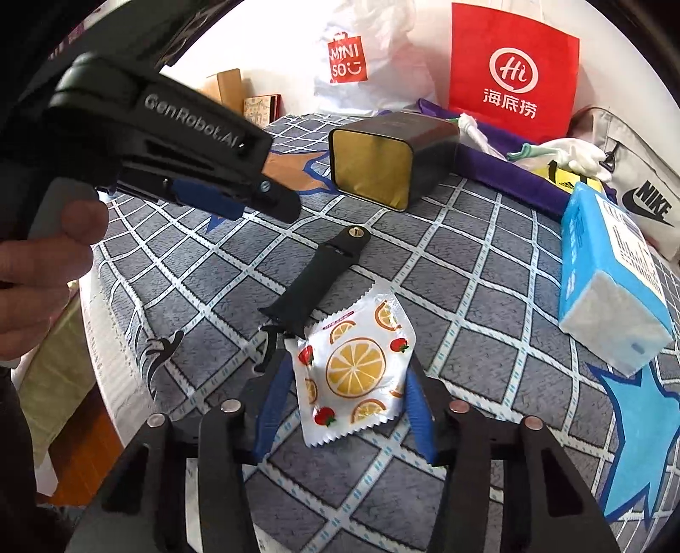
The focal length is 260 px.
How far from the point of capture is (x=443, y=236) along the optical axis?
0.183 m

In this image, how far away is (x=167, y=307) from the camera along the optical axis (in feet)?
0.475

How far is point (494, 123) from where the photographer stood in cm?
33.6

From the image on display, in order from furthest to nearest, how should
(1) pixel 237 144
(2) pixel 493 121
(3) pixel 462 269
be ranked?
(2) pixel 493 121 → (3) pixel 462 269 → (1) pixel 237 144

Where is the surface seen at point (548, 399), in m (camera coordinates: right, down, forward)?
(0.108, 0.058, 0.099)

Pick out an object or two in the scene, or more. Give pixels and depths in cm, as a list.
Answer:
- black strap [316, 280]: 15.4 cm
- fruit-print sachet [354, 370]: 10.8 cm

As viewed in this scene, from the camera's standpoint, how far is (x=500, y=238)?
184mm

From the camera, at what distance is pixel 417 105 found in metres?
0.369

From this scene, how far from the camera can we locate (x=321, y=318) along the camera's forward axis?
0.458 ft

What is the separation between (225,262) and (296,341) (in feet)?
0.280

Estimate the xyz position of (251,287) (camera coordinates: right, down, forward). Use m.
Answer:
(-0.058, -0.001, 0.155)

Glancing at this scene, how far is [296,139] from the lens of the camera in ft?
1.143

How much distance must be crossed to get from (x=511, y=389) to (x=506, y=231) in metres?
0.142

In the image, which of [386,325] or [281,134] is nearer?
[386,325]

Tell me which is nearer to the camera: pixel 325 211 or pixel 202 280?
pixel 202 280

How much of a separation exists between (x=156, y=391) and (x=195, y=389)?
0.080 feet

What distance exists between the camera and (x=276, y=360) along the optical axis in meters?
0.100

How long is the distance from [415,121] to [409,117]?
0.019 metres
